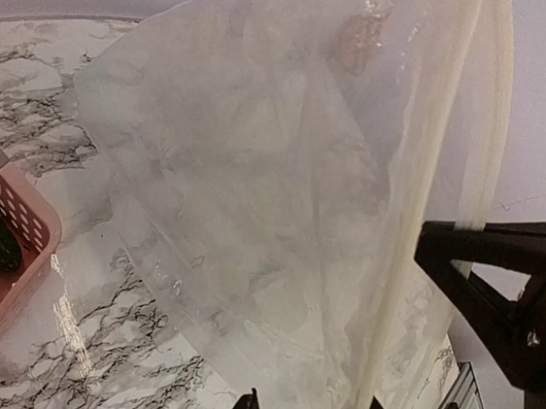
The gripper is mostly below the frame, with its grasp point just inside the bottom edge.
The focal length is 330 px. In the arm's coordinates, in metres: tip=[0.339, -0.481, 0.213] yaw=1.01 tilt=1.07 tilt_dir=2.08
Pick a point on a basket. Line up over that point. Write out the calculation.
Basket: at (29, 216)
Going straight down, the gripper lands at: (148, 384)
Error right in the picture ≈ -0.114 m
Error up in the picture ≈ 0.090 m
Picture right, in the arm's axes = (cos(yaw), sin(yaw)) = (cos(1.01), sin(1.01)) = (0.532, 0.847)
Picture up, in the arm's axes = (-sin(yaw), cos(yaw)) = (-0.847, 0.532)
Move = error right × picture right + error up × picture up = -0.114 × (0.532, 0.847) + 0.090 × (-0.847, 0.532) = (-0.137, -0.049) m
New position = tip + move = (0.339, -0.481) + (-0.137, -0.049) = (0.202, -0.530) m
Length of the move = √((-0.137)² + (-0.049)²) = 0.145 m
Already lined up (within 0.02 m)? 0.145 ≥ 0.02, so no
